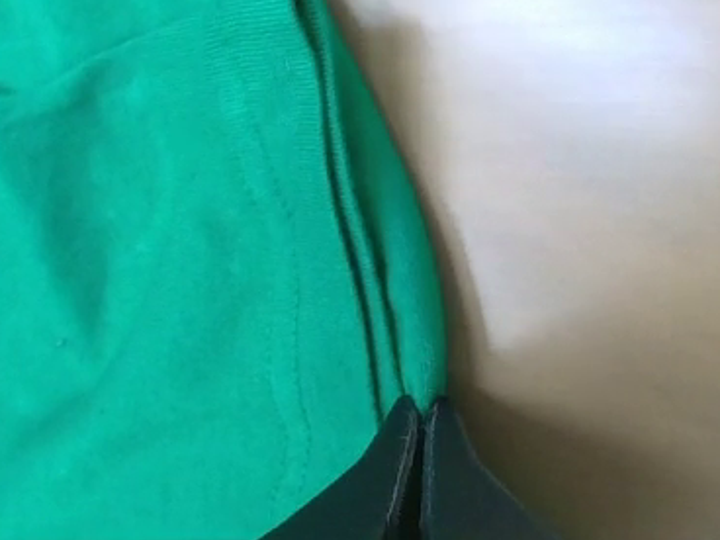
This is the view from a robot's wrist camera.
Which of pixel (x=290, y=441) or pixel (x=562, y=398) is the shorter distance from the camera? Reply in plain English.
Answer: Comparing pixel (x=290, y=441) with pixel (x=562, y=398), the nearer to the camera is pixel (x=562, y=398).
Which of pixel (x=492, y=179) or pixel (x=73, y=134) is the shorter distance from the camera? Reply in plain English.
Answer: Comparing pixel (x=492, y=179) with pixel (x=73, y=134), the nearer to the camera is pixel (x=492, y=179).
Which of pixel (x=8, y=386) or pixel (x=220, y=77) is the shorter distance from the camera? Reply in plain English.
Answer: Comparing pixel (x=8, y=386) with pixel (x=220, y=77), the nearer to the camera is pixel (x=220, y=77).
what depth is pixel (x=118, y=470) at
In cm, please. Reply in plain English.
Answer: Seen from the camera, pixel (x=118, y=470) lies at a depth of 18.9 cm.
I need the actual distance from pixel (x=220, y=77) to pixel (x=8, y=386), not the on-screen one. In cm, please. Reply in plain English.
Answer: The distance separating pixel (x=220, y=77) and pixel (x=8, y=386) is roughly 10.5 cm.
